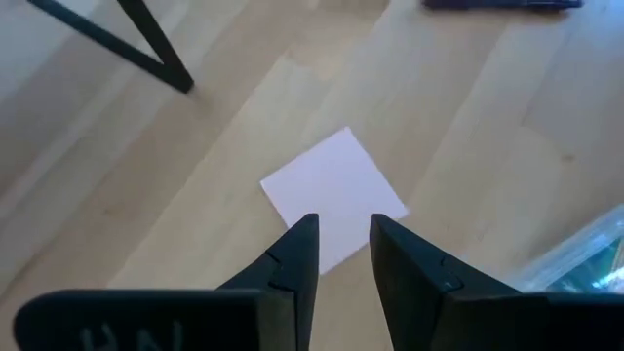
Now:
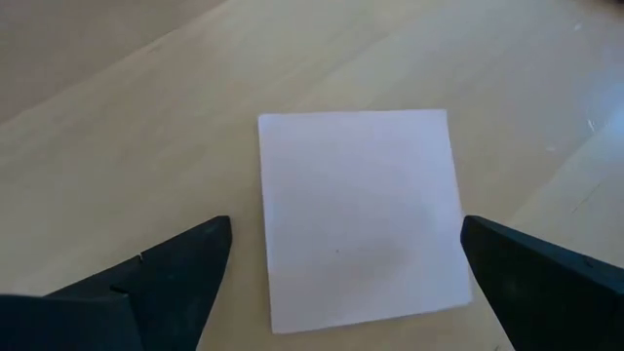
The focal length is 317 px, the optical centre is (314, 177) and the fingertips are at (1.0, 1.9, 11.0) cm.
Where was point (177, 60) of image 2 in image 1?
[232, 145]
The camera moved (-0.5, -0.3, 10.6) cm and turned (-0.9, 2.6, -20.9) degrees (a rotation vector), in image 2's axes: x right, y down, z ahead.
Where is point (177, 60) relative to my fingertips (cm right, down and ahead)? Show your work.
Match in image 1: (232, 145)
Lens distortion: small
With the camera's turn undone = (232, 145) rotated by (0.9, -2.6, 20.9) degrees = (235, 109)
Disparity in x = 235 − 177 = 58 px
Pixels from centre = 235 − 314 = -79 px
Depth = (focal length × move right − pixels from centre × move ahead) ÷ disparity = (317 × (-0.5) − (-79) × 10.6) ÷ 58 = (-158.5 − (-837.4)) ÷ 58 = 678.9 ÷ 58 = 11.7 cm
Right of the camera = (x − centre x) × depth ÷ focal length = (177 − 314) × 11.7 ÷ 317 = -5.1 cm
Down from the camera = (y − centre y) × depth ÷ focal length = (60 − 177) × 11.7 ÷ 317 = -4.3 cm
Offset = (right, down, depth) − fingertips = (-5.1, -4.3, 11.7) − (1.0, 1.9, 11.0) = (-6.1, -6.2, 0.7) cm
Between the fingers? no
